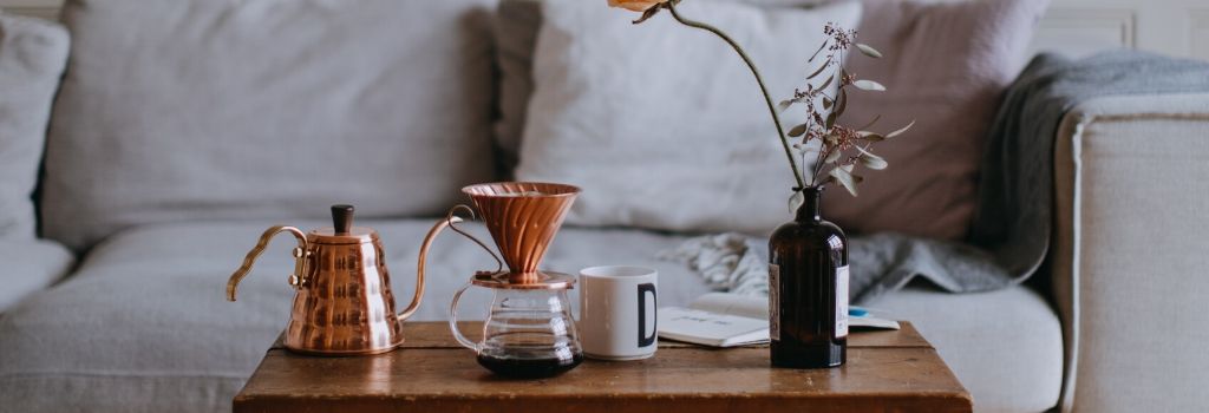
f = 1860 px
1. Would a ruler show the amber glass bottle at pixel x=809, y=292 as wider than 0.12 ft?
Yes.
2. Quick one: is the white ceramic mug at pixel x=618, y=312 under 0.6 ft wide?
Yes.
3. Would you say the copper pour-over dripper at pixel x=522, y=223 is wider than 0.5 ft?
No.
